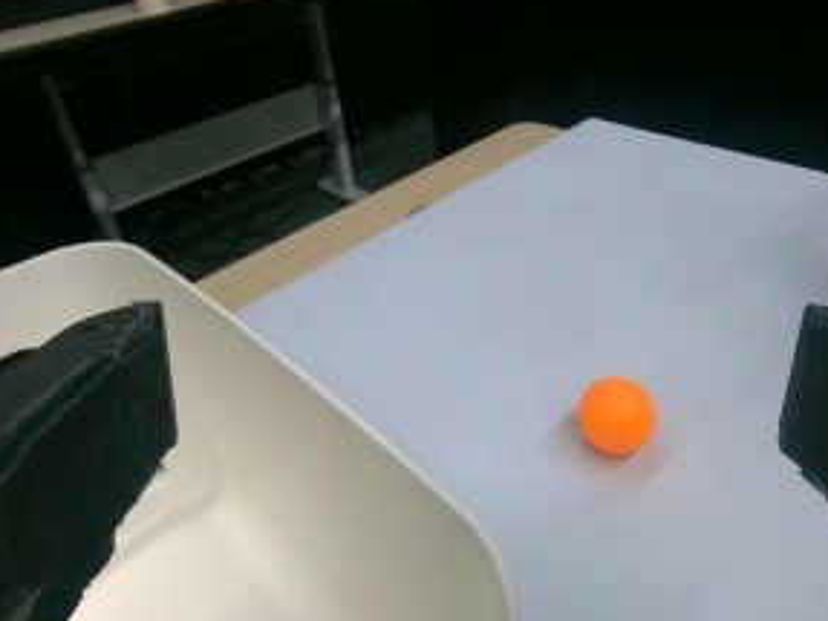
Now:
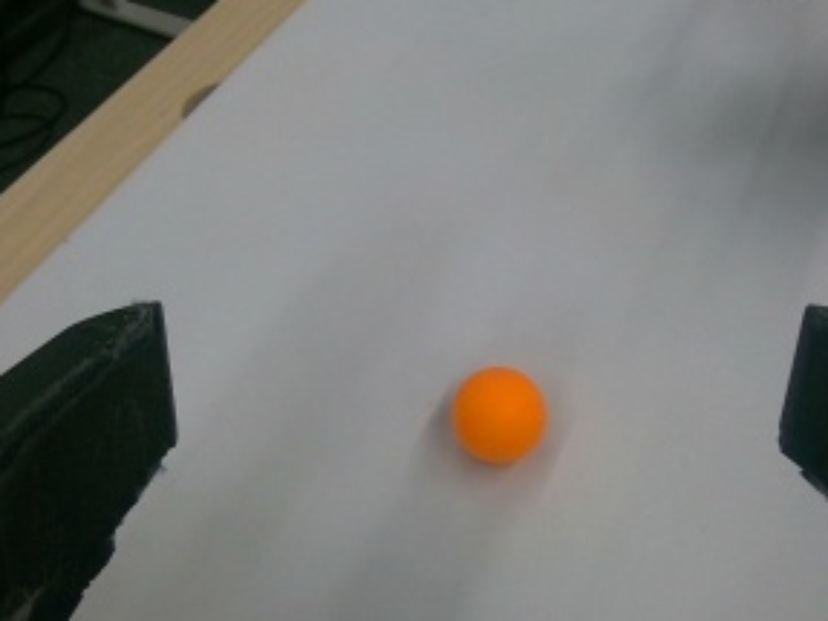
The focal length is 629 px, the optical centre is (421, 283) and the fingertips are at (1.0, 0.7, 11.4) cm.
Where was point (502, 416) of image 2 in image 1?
[617, 411]
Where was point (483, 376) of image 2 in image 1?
[606, 382]
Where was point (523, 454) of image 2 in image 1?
[635, 449]
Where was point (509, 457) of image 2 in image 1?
[623, 450]
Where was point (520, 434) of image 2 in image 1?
[632, 429]
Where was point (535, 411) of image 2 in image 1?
[646, 412]
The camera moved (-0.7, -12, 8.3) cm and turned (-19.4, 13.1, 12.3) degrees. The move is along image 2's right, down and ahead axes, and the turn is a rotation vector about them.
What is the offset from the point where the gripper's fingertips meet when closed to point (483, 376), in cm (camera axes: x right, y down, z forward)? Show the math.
Match in image 1: (606, 382)
Lens distortion: small
Corrected for the turn = (606, 382) rotated by (19.4, -13.1, -12.3) degrees = (452, 142)
Shift in y = 142 - 376 = -234 px
Pixels from centre = 142 - 283 = -141 px
Depth = (focal length · move down - pixels from centre · move ahead) / shift = (629 · (-12) - (-141) · 8.3) / (-234) = (-7548 - (-1170.3)) / (-234) = -6377.7 / (-234) = 27.3 cm
Right of the camera = (x - centre x) · depth / focal length = (483 - 421) · 27.3 / 629 = 2.7 cm
Down from the camera = (y - centre y) · depth / focal length = (376 - 283) · 27.3 / 629 = 4.0 cm
From the fingertips = (right, down, depth) - fingertips = (2.7, 4.0, 27.3) - (1.0, 0.7, 11.4) = (1.7, 3.3, 15.9) cm
Between the fingers? no
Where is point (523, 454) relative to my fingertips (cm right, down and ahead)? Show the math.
Match in image 1: (635, 449)
Lens distortion: small
Corrected for the turn = (635, 449) rotated by (19.4, -13.1, -12.3) degrees = (487, 199)
Shift in y = 199 - 454 = -255 px
Pixels from centre = 199 - 283 = -84 px
Depth = (focal length · move down - pixels from centre · move ahead) / shift = (629 · (-12) - (-84) · 8.3) / (-255) = (-7548 - (-697.2)) / (-255) = -6850.8 / (-255) = 26.9 cm
Right of the camera = (x - centre x) · depth / focal length = (523 - 421) · 26.9 / 629 = 4.4 cm
Down from the camera = (y - centre y) · depth / focal length = (454 - 283) · 26.9 / 629 = 7.3 cm
From the fingertips = (right, down, depth) - fingertips = (4.4, 7.3, 26.9) - (1.0, 0.7, 11.4) = (3.4, 6.6, 15.5) cm
Between the fingers? no
